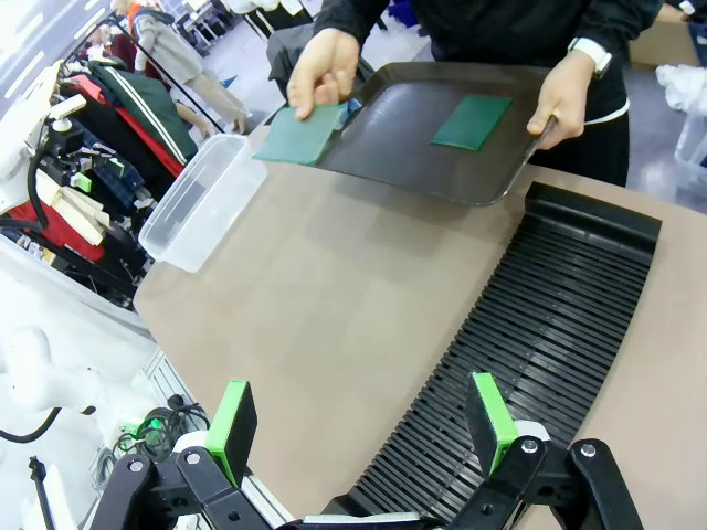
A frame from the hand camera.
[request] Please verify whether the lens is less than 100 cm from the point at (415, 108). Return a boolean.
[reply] True
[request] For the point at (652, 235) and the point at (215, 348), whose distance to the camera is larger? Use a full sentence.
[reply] When the point at (652, 235) and the point at (215, 348) are compared by camera distance, the farther is the point at (215, 348).
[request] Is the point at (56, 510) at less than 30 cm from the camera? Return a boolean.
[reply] False
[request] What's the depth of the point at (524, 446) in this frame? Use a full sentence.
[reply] The point at (524, 446) appears at a camera distance of 10.0 cm.
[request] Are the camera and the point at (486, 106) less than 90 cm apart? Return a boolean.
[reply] True
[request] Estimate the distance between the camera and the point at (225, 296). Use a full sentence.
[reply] Looking through the camera, the point at (225, 296) is about 75.0 cm away.
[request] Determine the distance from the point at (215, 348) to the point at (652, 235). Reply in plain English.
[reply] Straight-line distance, the point at (215, 348) to the point at (652, 235): 69.7 cm.
